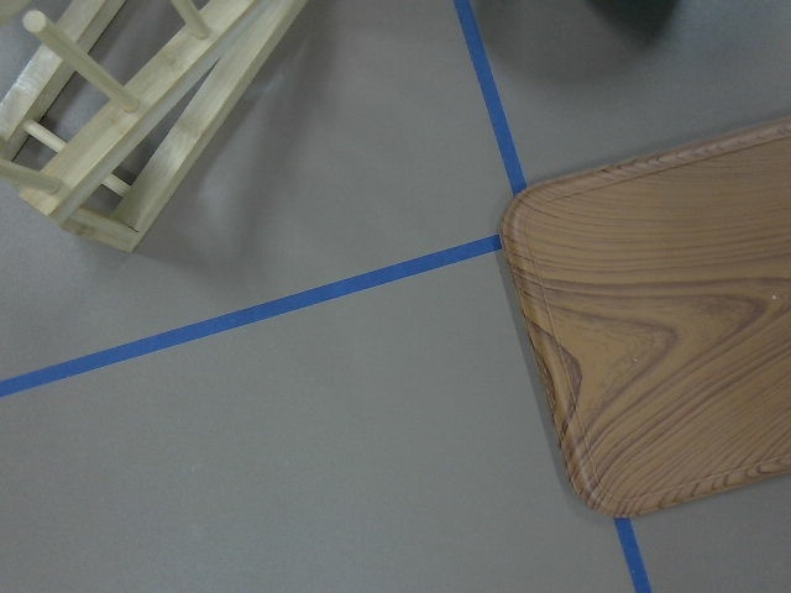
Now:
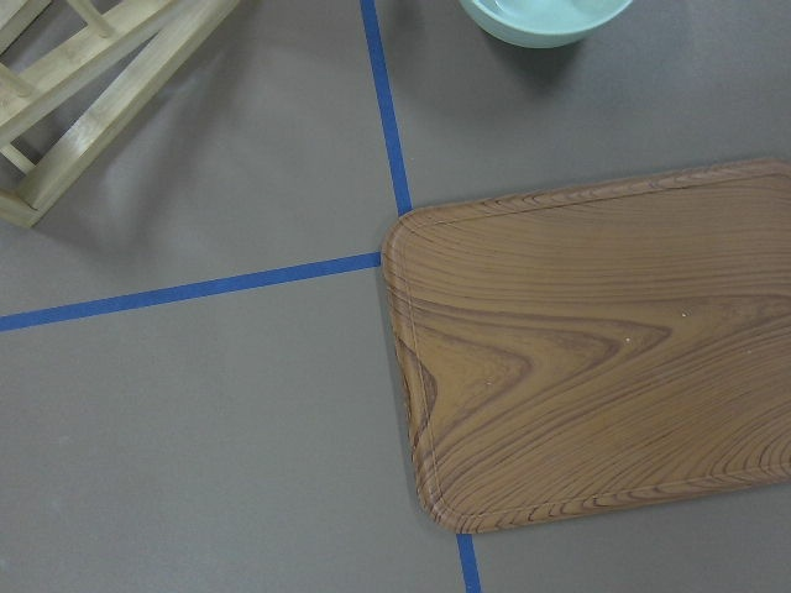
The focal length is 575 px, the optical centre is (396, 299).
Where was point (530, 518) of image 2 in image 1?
[693, 493]
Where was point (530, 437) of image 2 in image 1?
[684, 411]
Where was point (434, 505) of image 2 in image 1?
[592, 493]
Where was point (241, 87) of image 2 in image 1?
[331, 77]
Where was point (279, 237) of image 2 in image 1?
[392, 231]
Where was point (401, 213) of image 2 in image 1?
[516, 191]
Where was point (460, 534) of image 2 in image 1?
[619, 518]
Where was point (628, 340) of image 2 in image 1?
[774, 297]
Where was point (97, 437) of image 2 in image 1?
[230, 460]
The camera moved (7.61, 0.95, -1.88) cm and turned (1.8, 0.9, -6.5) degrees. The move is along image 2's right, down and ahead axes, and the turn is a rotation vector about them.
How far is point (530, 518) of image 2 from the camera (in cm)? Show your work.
Same point in image 1: (693, 493)
Lens distortion: small
Corrected for the turn = (693, 493) rotated by (-1.8, -0.9, 6.5) degrees = (660, 544)
Parallax in x = 660 − 530 = 130 px
Pixels from centre = 660 − 396 = 264 px
Depth = (focal length × move right − pixels from centre × move ahead) / parallax = (575 × 7.61 − 264 × (-1.88)) / 130 = (4375.75 − (-496.32)) / 130 = 4872.07 / 130 = 37.5 cm
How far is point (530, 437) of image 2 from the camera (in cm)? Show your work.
Same point in image 1: (684, 411)
Lens distortion: small
Corrected for the turn = (684, 411) rotated by (-1.8, -0.9, 6.5) degrees = (659, 460)
Parallax in x = 659 − 530 = 129 px
Pixels from centre = 659 − 396 = 263 px
Depth = (focal length × move right − pixels from centre × move ahead) / parallax = (575 × 7.61 − 263 × (-1.88)) / 129 = (4375.75 − (-494.44)) / 129 = 4870.19 / 129 = 37.8 cm
